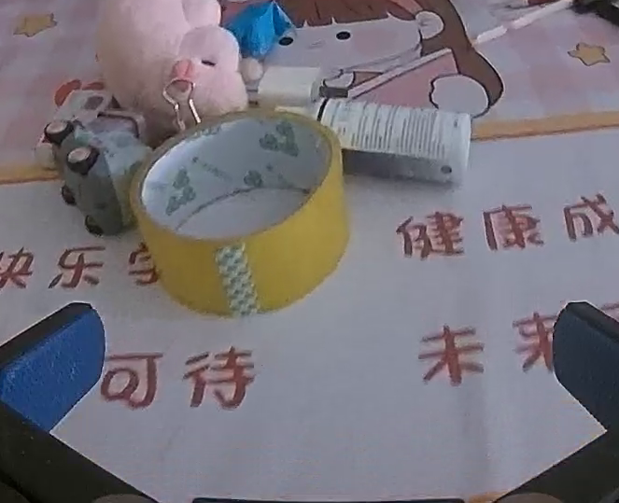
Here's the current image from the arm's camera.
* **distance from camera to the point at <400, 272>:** 292 mm.
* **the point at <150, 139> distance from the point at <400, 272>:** 146 mm.
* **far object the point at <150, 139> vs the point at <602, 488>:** The point at <150, 139>.
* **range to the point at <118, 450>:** 246 mm.
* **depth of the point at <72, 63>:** 443 mm.
